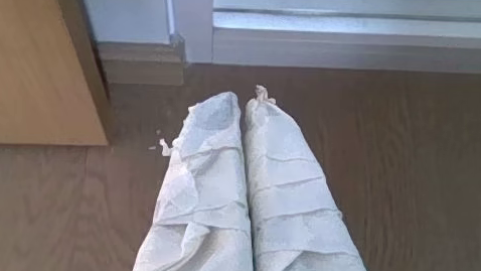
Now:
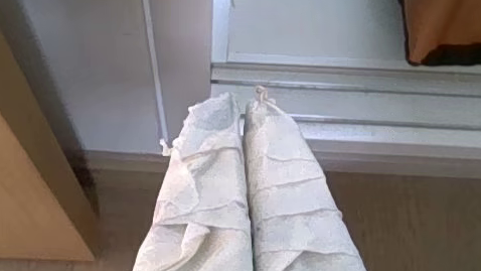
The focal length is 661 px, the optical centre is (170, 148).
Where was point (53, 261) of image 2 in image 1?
[68, 148]
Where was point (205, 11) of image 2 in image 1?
out of view
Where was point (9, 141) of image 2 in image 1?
out of view
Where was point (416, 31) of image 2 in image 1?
out of view
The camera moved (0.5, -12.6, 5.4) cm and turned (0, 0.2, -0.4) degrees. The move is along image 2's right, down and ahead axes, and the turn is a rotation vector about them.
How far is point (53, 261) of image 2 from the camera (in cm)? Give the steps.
Same point in image 1: (68, 148)
Lens distortion: small
With the camera's turn undone = (68, 148) rotated by (0, -0.2, 0.4) degrees = (66, 147)
Disparity in y = 147 - 261 = -114 px
Pixels from centre = 147 - 148 = -1 px
Depth = (focal length * move down - pixels from centre * move ahead) / disparity = (661 * (-12.6) - (-1) * 5.4) / (-114) = (-8328.6 - (-5.4)) / (-114) = -8323.2 / (-114) = 73.0 cm
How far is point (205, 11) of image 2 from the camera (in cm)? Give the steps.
Same point in image 1: out of view, so can't triangulate
Depth by eye ≈ 48.2 cm
